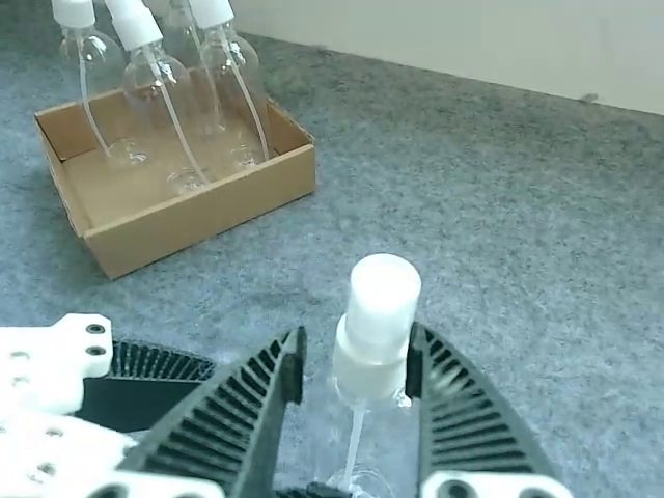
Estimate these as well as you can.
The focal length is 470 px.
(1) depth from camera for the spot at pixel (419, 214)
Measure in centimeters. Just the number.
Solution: 32.7
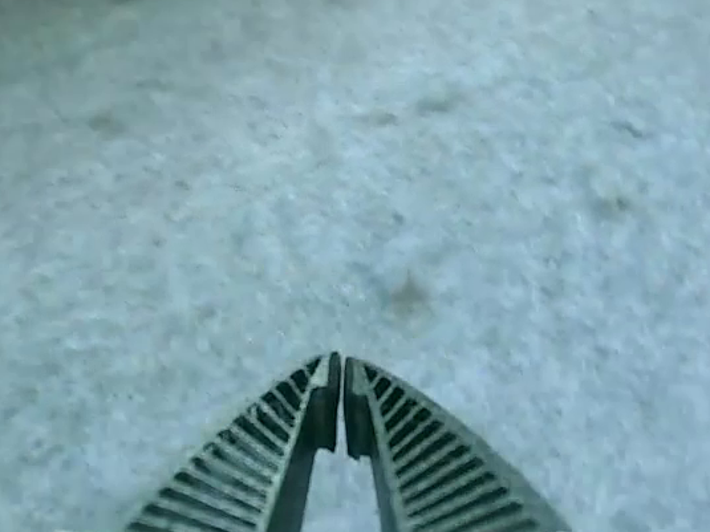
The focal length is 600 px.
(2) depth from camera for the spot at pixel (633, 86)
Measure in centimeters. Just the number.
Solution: 28.2
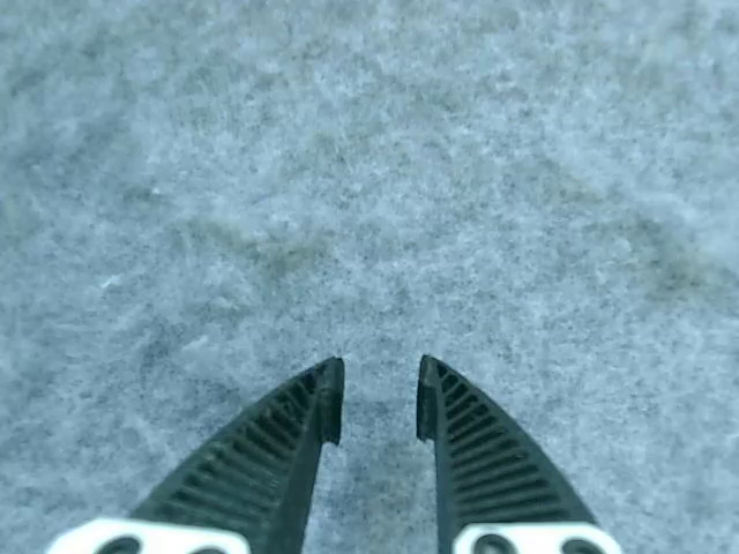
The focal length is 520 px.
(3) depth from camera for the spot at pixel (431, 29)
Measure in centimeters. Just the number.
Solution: 14.7
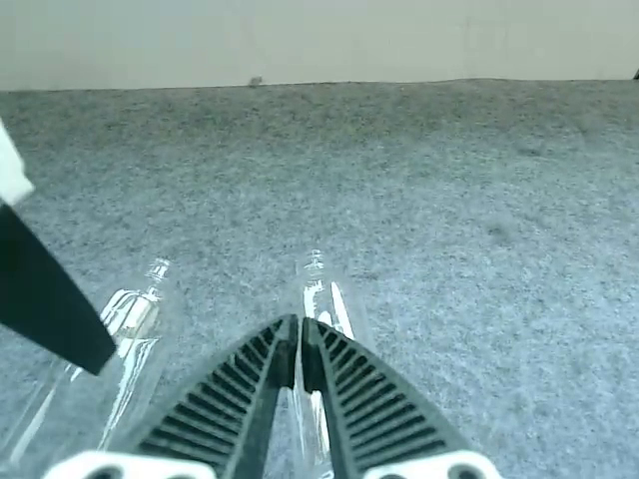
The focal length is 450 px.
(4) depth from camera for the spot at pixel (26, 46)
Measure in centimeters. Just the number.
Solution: 37.9
